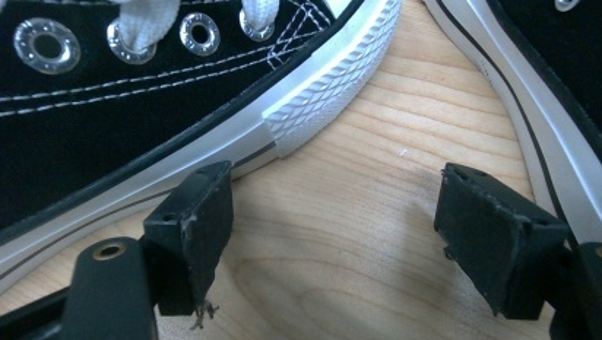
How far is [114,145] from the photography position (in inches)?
3.59

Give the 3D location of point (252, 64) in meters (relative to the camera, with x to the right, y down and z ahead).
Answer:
(-0.016, -0.034, 0.104)

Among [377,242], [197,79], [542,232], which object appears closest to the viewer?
[542,232]

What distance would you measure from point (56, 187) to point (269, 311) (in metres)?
0.08

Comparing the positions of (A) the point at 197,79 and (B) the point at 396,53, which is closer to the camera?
(A) the point at 197,79

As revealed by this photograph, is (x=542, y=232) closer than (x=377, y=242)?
Yes

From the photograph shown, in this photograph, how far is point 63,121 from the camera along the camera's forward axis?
0.269 feet

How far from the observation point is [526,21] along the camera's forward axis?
4.14 inches

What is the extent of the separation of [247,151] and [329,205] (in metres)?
0.04

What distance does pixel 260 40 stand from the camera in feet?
0.34

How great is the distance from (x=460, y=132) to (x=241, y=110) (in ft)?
0.28

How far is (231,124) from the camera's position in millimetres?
105

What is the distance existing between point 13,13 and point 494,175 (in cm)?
14.6

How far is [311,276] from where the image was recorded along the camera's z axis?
117 millimetres

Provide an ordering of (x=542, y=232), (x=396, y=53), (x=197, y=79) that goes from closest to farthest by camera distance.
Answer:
(x=542, y=232), (x=197, y=79), (x=396, y=53)

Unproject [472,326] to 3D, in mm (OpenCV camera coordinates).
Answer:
(58, 53, 106)

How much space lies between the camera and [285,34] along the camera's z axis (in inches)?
4.15

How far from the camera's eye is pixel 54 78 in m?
0.08

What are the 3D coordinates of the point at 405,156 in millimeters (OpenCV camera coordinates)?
(39, -5, 119)

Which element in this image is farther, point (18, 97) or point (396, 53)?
point (396, 53)

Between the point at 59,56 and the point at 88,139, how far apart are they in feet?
0.07

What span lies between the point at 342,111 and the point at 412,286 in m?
0.07

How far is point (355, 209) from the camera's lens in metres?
0.12
